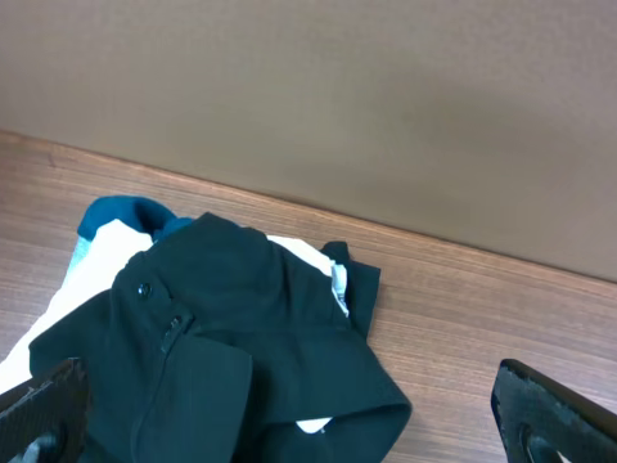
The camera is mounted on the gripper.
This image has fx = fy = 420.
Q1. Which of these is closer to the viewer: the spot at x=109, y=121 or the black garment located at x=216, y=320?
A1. The black garment located at x=216, y=320

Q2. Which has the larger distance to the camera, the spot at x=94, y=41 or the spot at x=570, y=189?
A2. The spot at x=570, y=189

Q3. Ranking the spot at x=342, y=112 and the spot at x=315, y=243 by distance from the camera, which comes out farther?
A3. The spot at x=315, y=243

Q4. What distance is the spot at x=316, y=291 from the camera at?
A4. Approx. 0.310m

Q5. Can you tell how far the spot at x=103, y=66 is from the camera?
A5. Approx. 0.347m

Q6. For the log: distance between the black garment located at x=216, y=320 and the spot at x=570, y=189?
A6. Approx. 0.322m

